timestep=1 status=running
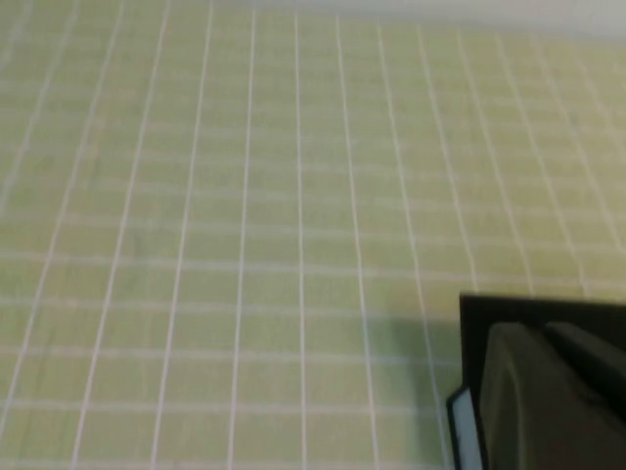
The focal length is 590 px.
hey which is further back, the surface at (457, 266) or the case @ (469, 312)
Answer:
the surface at (457, 266)
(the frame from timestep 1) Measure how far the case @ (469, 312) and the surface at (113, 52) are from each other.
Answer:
about 17.7 inches
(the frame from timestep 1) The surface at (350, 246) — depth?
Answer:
about 19.8 inches
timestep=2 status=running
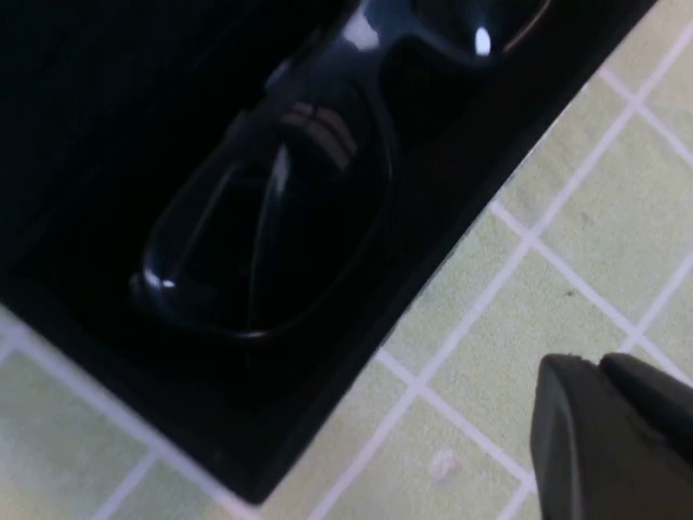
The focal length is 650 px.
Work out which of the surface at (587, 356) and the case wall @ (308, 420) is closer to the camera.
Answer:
the case wall @ (308, 420)
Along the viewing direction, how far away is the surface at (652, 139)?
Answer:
about 7.2 inches
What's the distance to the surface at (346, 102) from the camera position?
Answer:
about 4.9 inches
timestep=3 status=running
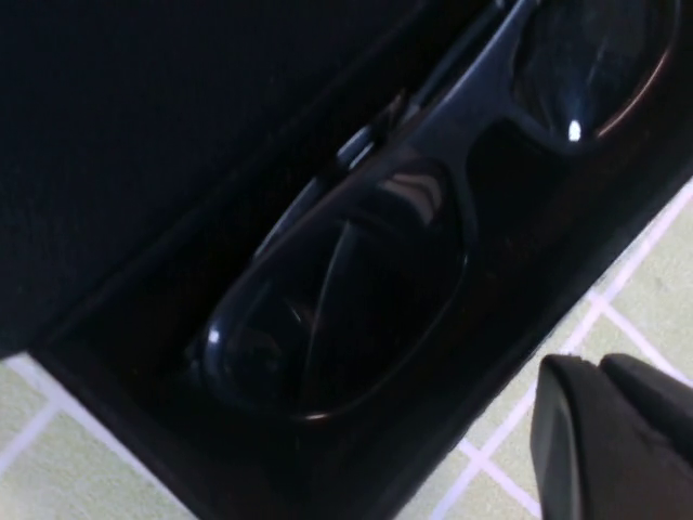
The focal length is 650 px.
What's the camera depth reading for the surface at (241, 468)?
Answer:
about 4.3 inches
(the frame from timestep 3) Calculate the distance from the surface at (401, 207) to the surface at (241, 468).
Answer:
about 2.0 inches
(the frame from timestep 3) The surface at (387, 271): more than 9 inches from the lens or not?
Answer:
no
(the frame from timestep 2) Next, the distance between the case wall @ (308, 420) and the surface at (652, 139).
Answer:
about 5.0 inches
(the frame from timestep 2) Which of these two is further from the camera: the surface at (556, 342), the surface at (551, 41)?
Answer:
the surface at (556, 342)
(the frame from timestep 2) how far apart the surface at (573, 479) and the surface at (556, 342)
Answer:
about 4.0 inches
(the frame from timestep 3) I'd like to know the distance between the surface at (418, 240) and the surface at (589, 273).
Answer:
about 1.3 inches
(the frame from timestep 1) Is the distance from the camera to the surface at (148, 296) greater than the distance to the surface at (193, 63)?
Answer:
no
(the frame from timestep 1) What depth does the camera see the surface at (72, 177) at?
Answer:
about 20.2 inches
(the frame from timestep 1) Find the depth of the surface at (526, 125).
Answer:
about 24.7 inches
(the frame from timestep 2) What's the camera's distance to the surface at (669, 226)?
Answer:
about 7.2 inches
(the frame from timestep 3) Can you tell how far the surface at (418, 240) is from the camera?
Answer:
about 4.4 inches
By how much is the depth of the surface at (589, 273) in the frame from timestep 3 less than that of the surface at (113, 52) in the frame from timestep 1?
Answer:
19.8 inches
